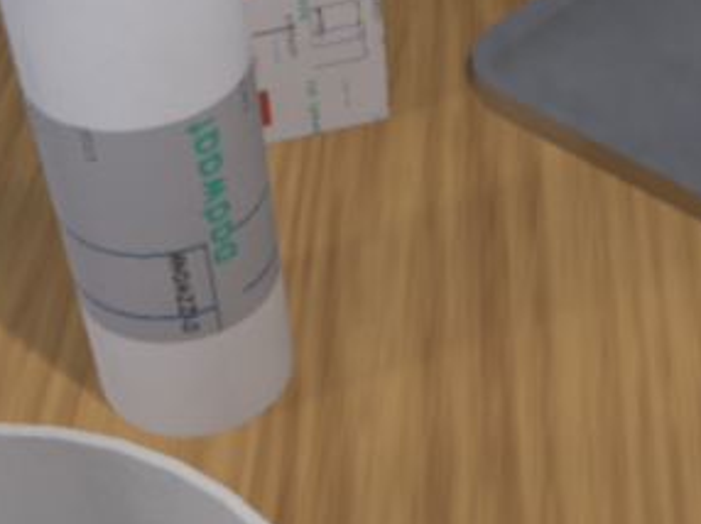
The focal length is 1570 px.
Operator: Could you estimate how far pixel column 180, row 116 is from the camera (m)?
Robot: 0.389 m.
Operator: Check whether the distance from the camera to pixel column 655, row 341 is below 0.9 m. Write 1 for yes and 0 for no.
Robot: 1
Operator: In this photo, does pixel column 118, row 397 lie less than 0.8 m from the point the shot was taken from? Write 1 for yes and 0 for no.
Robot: 1
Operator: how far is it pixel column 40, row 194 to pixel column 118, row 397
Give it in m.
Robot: 0.116 m.
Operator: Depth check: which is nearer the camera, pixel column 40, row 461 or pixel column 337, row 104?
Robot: Pixel column 40, row 461.
